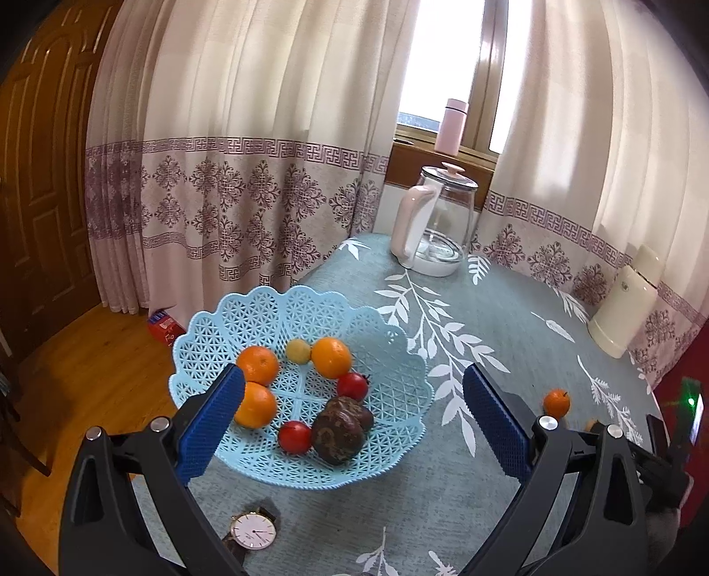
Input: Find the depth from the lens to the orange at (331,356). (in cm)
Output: Approx. 25.5 cm.
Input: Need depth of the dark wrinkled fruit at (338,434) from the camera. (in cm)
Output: Approx. 17.0 cm.
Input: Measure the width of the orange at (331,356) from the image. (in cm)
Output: Approx. 3.7 cm.
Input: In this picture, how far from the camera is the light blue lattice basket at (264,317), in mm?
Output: Approx. 282 mm.
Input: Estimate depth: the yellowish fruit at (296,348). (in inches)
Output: Approx. 10.5 in.
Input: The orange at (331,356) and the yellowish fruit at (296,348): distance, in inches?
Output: Approx. 1.5 in.
